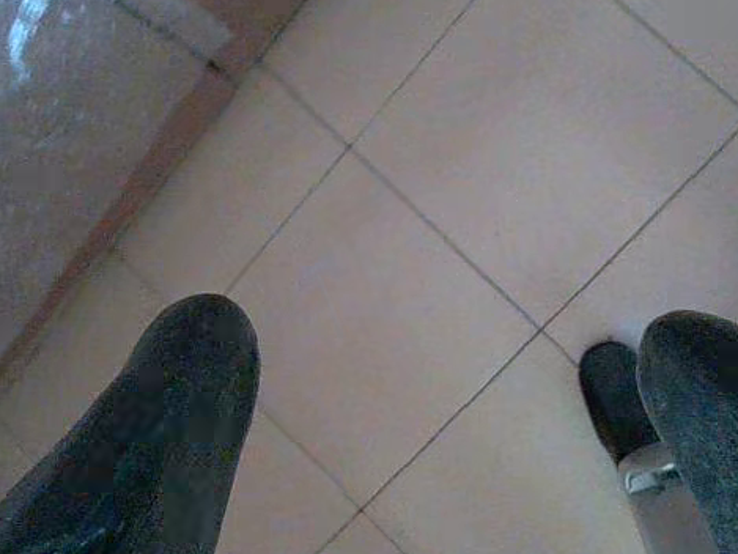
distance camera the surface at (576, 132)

647 millimeters

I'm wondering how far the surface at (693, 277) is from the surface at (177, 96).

555 millimeters

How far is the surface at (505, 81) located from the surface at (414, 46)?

108 millimeters

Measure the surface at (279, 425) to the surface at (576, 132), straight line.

474 millimeters

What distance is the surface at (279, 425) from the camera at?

768 millimeters

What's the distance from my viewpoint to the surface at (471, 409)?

690 millimeters

